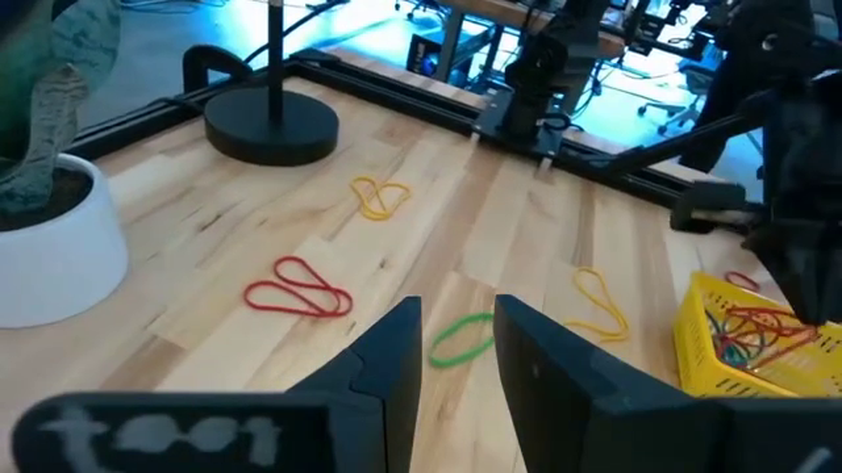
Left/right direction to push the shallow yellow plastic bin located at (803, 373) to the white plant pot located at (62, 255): left.
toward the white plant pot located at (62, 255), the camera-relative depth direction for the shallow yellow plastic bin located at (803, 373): closer
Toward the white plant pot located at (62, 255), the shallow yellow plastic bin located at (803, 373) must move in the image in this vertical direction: up.
